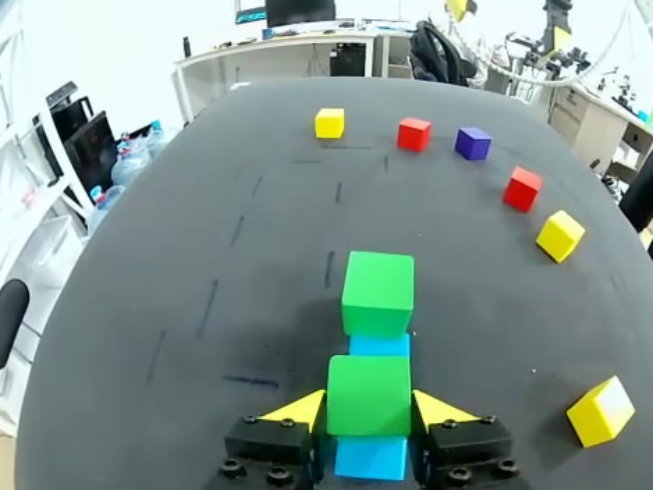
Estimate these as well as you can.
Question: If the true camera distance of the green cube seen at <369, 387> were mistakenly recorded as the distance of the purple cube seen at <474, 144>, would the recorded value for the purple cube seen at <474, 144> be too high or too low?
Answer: too low

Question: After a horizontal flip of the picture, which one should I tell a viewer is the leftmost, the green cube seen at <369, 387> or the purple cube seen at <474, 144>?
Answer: the purple cube

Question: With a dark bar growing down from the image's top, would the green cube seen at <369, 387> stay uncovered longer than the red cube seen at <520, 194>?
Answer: yes

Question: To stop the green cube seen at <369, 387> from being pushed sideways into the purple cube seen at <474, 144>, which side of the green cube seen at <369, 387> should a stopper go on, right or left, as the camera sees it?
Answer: right

